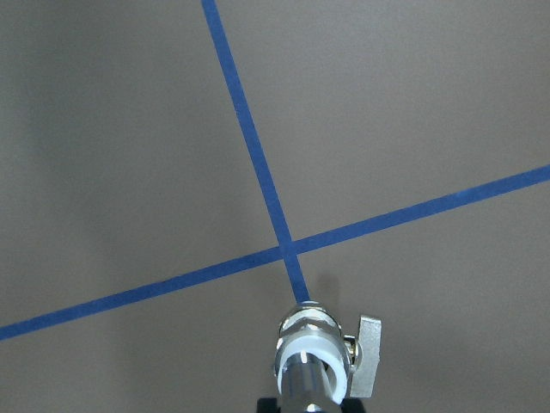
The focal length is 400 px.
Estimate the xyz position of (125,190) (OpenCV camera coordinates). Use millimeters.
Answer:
(-113, -11, 298)

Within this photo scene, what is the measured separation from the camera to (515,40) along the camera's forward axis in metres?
0.27

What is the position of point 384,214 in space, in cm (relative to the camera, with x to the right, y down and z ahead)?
(7.7, 0.7, 27.8)

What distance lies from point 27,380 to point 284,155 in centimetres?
26.5

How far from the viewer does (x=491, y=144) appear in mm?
270

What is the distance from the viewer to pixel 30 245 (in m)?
0.31

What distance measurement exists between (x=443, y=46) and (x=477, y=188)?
0.10m

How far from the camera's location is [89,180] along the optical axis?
0.30 meters

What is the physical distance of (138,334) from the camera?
11.71 inches

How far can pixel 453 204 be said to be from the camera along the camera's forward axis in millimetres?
273

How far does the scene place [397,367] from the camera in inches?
10.93

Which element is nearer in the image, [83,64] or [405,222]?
[405,222]

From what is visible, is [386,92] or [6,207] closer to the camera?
[386,92]

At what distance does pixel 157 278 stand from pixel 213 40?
0.593 feet

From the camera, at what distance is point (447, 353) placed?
0.899ft

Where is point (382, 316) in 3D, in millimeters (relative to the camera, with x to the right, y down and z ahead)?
(76, 78, 279)

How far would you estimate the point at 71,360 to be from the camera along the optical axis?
0.30 metres

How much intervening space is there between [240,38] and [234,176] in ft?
0.33

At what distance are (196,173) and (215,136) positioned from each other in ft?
0.10

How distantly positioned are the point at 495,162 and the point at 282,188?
0.15 metres

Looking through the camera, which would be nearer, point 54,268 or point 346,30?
point 346,30
